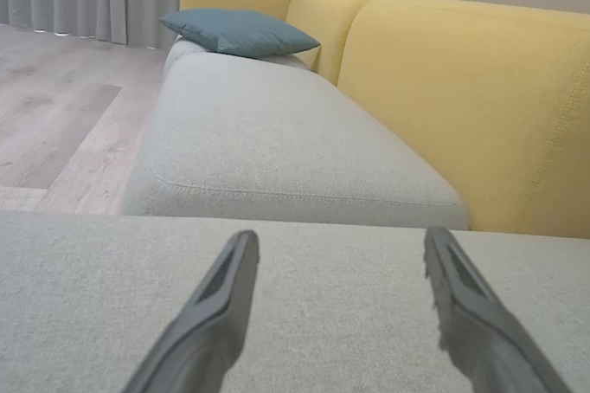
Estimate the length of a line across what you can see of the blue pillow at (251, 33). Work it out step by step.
Actual size: about 56.2 cm
Edge pixels: (171, 29), (311, 37)
Apparent size = sqrt((311 - 171)^2 + (37 - 29)^2) = 140 px
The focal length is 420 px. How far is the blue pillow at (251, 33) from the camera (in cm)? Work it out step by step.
Depth = focal length * actual size / apparent size = 420 * 56.2 / 140 = 168.6 cm
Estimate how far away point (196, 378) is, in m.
0.07
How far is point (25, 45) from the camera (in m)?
2.57
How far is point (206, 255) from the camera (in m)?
0.37
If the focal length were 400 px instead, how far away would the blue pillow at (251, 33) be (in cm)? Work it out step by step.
Depth = focal length * actual size / apparent size = 400 * 56.2 / 140 = 160.6 cm
